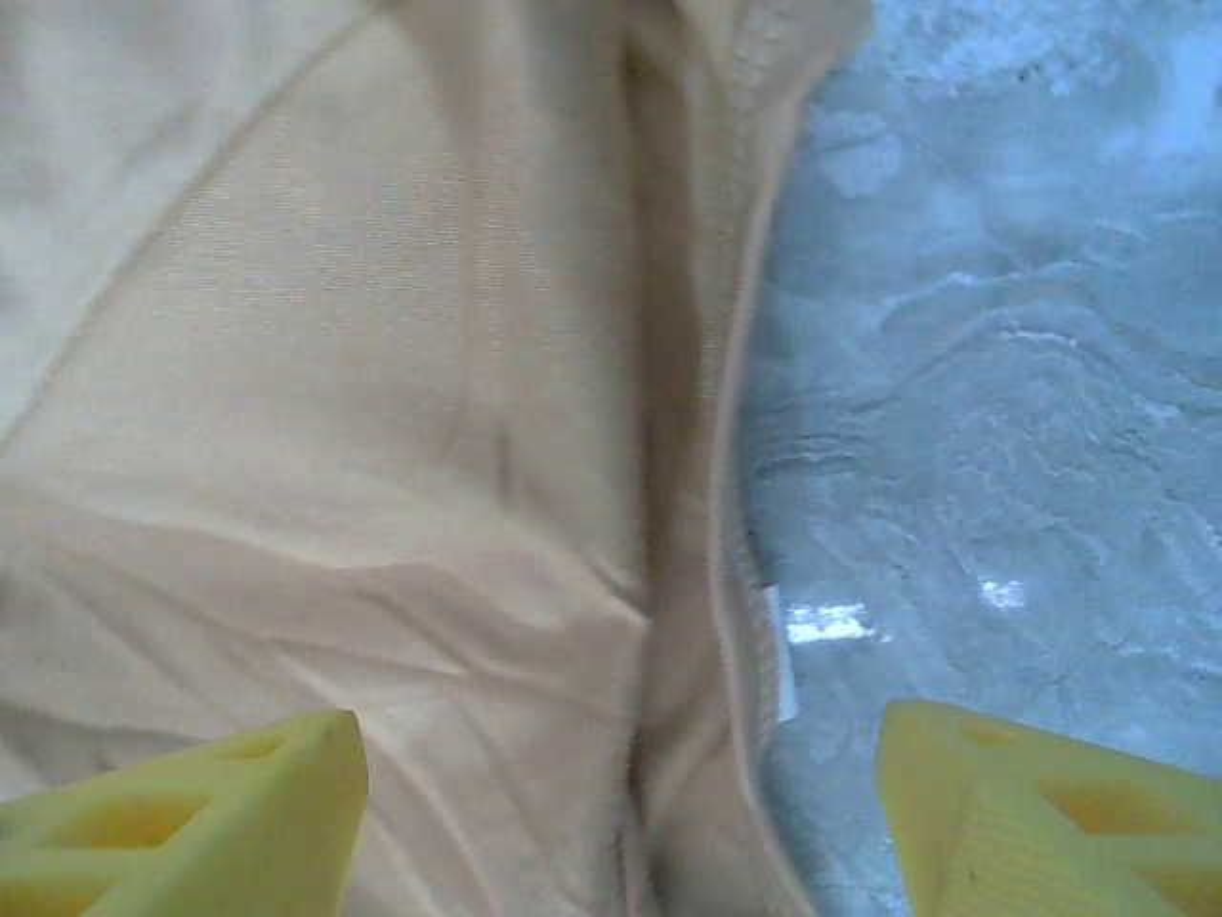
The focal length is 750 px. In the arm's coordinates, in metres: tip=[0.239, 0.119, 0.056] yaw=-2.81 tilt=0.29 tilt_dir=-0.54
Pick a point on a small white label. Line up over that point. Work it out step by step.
Small white label: at (781, 660)
Spot straight below the gripper: (666, 598)
Error right in the image: about 0.022 m
Error up in the image: about -0.011 m
Image right, in the arm's axes = (cos(yaw), sin(yaw)) = (cos(-2.81), sin(-2.81)) = (-0.946, -0.326)
Image up, in the arm's axes = (-sin(yaw), cos(yaw)) = (0.326, -0.946)
Move = error right * image right + error up * image up = 0.022 * (-0.946, -0.326) + (-0.011) * (0.326, -0.946) = (-0.024, 0.003) m
Target = tip + move = (0.239, 0.119) + (-0.024, 0.003) = (0.215, 0.122) m
Length of the move = sqrt((-0.024)^2 + 0.003^2) = 0.024 m
Lined up before the move (within 0.02 m)? 0.024 >= 0.02, so no
